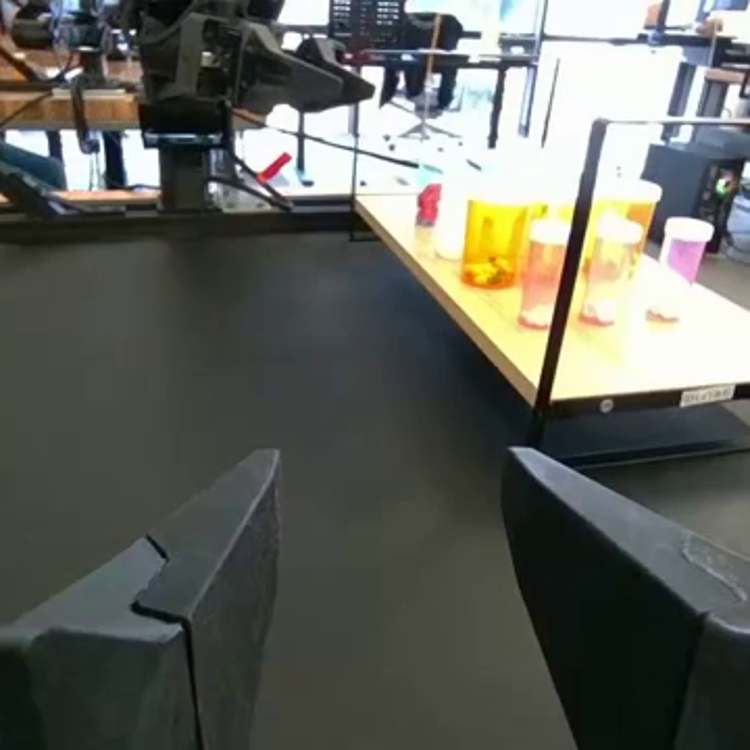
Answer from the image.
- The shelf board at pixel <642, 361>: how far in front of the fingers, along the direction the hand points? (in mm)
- 261 mm more.
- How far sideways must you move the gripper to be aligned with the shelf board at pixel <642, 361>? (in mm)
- That's 156 mm to the right.
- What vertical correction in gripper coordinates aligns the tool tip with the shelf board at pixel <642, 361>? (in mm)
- It's 71 mm down in the gripper's frame.
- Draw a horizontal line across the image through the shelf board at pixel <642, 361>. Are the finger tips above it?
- No.
